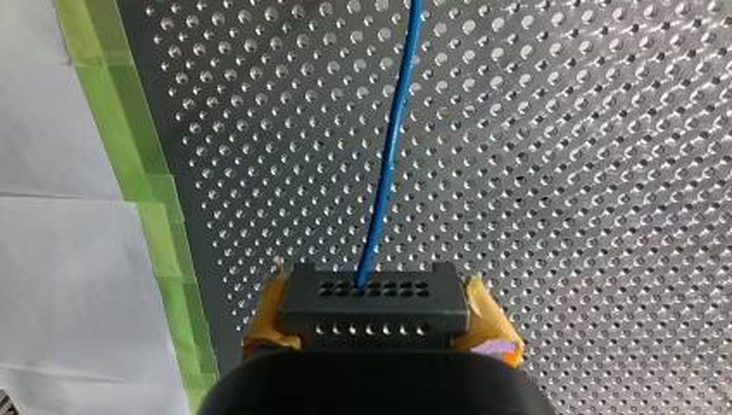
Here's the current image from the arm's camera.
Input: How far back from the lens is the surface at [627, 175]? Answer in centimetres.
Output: about 41.1cm
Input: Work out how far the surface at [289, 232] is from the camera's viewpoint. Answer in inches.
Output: about 18.4in
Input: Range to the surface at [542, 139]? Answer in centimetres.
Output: about 39.9cm
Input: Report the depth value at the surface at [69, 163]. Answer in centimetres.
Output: about 45.5cm
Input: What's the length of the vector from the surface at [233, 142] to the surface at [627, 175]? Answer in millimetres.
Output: about 316mm
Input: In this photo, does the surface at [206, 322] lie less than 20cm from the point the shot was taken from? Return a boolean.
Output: false
